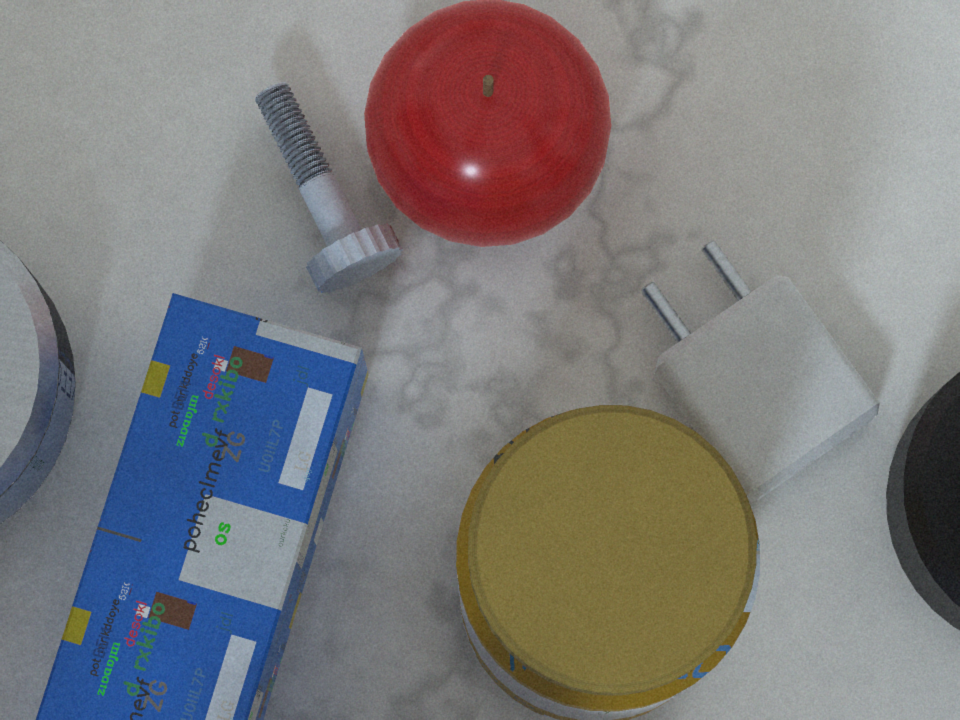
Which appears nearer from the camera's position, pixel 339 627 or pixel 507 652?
pixel 507 652

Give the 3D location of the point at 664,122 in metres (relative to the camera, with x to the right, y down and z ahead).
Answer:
(0.048, -0.062, 0.673)

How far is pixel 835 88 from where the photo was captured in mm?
675

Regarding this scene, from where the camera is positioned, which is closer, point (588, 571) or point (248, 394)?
point (588, 571)

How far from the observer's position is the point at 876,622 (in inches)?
25.60

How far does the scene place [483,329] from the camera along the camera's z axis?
66.4cm

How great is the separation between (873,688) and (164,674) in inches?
7.00

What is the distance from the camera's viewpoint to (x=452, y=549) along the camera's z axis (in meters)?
0.654

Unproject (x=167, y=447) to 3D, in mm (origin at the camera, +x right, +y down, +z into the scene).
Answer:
(-75, 21, 618)

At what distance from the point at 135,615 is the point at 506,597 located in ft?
0.374

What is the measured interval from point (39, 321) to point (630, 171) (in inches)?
6.20

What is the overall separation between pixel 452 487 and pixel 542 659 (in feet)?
0.413

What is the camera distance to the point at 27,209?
66.9 cm

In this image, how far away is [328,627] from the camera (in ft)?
2.133

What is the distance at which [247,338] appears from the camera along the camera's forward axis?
622mm

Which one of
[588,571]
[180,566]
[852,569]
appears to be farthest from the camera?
[852,569]

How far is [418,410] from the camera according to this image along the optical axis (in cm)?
66.0

